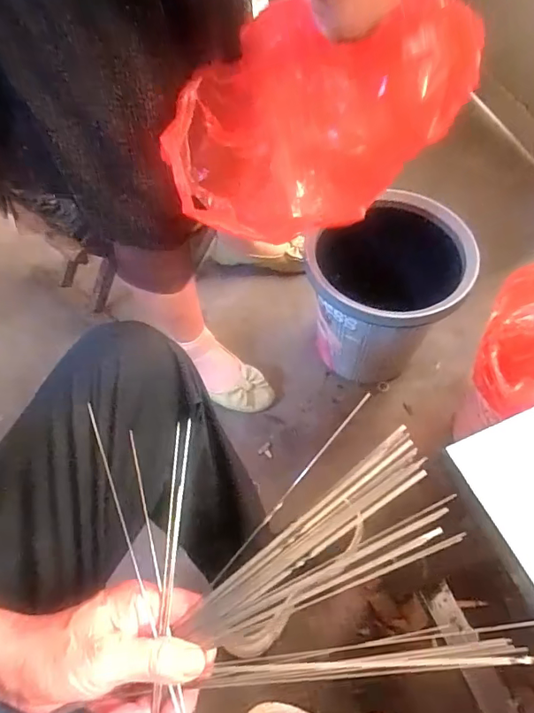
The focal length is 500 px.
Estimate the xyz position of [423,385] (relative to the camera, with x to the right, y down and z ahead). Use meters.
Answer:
(0.298, 0.055, 0.946)

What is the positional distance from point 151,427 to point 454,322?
2.608 ft

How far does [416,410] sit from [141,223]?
57.2 centimetres

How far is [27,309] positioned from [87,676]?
874 mm

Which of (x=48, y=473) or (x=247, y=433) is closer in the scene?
(x=48, y=473)

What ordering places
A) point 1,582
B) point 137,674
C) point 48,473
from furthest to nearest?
point 48,473 → point 1,582 → point 137,674

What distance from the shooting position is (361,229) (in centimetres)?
86.5

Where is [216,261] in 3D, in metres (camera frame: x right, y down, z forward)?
(-0.110, -0.206, 1.077)

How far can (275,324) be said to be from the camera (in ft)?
3.425

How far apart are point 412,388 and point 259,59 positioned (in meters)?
0.606

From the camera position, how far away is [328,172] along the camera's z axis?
0.671 metres

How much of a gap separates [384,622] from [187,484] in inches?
16.02

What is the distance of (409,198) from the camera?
0.822m

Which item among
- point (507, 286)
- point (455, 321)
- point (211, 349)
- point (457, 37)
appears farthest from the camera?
point (455, 321)

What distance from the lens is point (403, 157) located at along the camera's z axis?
65.1 centimetres

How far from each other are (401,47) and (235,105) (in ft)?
0.640

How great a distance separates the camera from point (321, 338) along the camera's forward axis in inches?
35.98

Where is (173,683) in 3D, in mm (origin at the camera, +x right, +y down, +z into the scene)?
(-57, 200, 304)

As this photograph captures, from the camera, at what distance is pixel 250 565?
1.035 feet

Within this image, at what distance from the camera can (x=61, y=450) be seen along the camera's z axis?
44.2 cm

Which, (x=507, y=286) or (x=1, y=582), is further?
(x=507, y=286)

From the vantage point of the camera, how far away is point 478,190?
121.3 cm

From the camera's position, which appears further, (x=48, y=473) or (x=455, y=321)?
(x=455, y=321)
